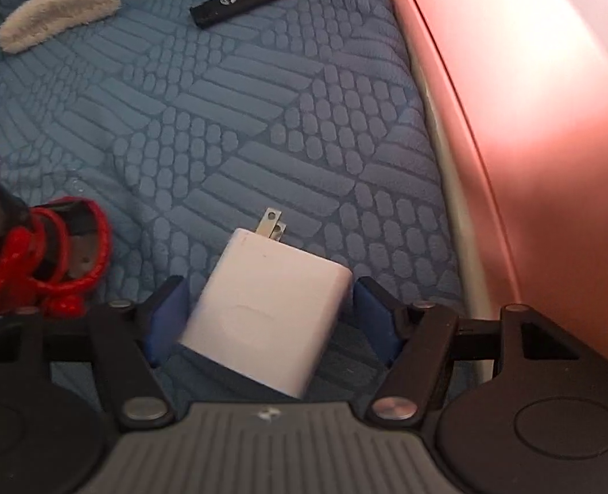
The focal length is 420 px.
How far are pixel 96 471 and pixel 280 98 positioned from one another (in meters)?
0.21

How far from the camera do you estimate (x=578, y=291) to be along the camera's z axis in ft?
0.33

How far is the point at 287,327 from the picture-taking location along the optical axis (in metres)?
0.12

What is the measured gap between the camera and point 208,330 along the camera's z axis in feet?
0.41

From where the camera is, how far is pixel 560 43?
8.6 cm

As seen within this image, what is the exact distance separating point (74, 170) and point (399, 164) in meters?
0.18

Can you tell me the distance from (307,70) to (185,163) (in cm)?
8.8

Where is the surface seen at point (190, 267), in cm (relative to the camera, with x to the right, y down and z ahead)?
(-5.2, 1.0, 19.2)

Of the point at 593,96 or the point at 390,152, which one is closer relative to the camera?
the point at 593,96

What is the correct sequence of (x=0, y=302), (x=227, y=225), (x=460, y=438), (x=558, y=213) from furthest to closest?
(x=227, y=225) > (x=0, y=302) > (x=558, y=213) > (x=460, y=438)

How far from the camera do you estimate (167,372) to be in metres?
0.17

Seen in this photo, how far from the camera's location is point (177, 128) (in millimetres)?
224

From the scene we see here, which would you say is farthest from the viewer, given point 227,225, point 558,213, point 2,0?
point 2,0

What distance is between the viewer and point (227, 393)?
0.17 m

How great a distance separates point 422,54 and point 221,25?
0.441 feet

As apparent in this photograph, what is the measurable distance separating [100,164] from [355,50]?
0.16 meters

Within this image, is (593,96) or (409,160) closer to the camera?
(593,96)

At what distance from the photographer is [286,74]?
0.755 ft

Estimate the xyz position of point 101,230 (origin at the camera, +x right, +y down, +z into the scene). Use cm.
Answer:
(-9.6, -0.5, 18.6)

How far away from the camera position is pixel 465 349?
93mm

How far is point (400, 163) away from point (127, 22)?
23.0 cm

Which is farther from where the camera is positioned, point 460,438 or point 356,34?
point 356,34

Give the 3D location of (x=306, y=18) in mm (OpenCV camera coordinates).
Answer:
(4, -146, 245)
